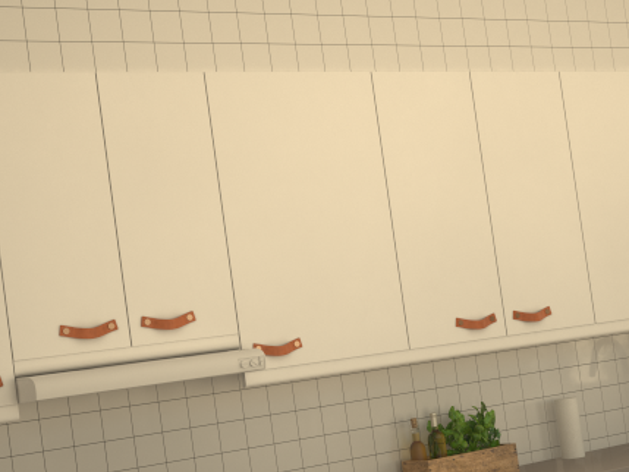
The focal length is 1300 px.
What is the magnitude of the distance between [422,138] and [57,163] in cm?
126

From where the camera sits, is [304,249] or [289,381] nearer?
[304,249]

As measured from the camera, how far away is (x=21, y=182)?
11.9ft

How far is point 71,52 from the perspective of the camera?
3773mm

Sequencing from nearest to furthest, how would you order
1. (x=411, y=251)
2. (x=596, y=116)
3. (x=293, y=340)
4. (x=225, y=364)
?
(x=225, y=364)
(x=293, y=340)
(x=411, y=251)
(x=596, y=116)

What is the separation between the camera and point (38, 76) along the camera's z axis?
371 centimetres

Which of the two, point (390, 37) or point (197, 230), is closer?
point (197, 230)

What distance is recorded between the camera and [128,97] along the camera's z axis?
3830 mm

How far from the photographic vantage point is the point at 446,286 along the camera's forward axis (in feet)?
14.1

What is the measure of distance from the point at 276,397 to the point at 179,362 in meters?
0.73

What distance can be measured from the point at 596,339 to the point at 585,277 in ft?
1.66

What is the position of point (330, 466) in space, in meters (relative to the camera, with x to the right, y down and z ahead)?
(0.05, 0.78, 4.35)

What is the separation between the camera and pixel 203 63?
398 centimetres

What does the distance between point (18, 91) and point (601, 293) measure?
2164 mm

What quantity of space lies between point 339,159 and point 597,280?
3.66 ft

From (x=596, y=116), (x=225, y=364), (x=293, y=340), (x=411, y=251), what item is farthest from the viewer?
(x=596, y=116)

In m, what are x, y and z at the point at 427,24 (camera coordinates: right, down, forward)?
(0.38, -0.71, 4.42)

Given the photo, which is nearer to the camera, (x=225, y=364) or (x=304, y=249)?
(x=225, y=364)

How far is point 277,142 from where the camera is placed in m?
4.05

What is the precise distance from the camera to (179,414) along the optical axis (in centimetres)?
411

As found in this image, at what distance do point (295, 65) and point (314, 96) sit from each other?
11 cm

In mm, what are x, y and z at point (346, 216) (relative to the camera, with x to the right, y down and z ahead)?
(103, -62, 4135)

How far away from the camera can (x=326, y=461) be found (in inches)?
171
